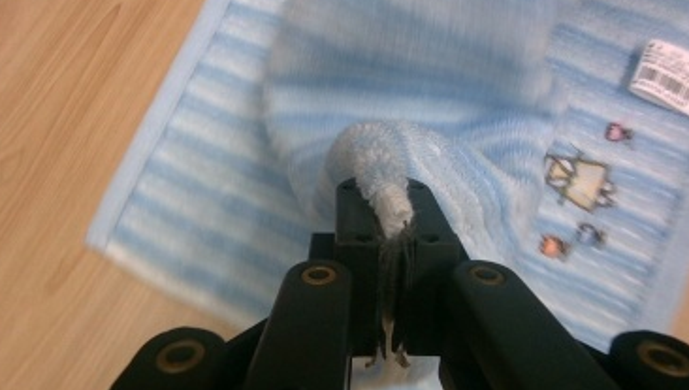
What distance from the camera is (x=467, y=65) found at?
7.06 inches

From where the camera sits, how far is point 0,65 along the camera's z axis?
0.223 m

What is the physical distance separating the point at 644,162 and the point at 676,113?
2.8 centimetres

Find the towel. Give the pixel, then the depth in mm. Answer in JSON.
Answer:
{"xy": [413, 57], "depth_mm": 180}

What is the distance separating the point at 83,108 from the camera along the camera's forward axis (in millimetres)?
214

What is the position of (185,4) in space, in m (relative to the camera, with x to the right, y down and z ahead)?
(-0.085, -0.102, 0.218)

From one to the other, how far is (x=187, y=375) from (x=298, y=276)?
26 millimetres

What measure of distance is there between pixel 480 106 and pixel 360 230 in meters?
0.126

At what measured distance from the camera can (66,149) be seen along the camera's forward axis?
0.694 ft

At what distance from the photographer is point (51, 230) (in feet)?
0.673

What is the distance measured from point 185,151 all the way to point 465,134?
0.451ft

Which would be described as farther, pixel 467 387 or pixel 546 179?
pixel 546 179

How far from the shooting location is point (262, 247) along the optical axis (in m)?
0.195

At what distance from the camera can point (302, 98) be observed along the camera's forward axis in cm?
19.4

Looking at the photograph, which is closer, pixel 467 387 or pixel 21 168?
pixel 467 387

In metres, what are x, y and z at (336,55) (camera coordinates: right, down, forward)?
(-0.004, -0.063, 0.187)

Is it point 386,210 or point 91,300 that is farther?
point 91,300

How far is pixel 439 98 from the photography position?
0.620ft
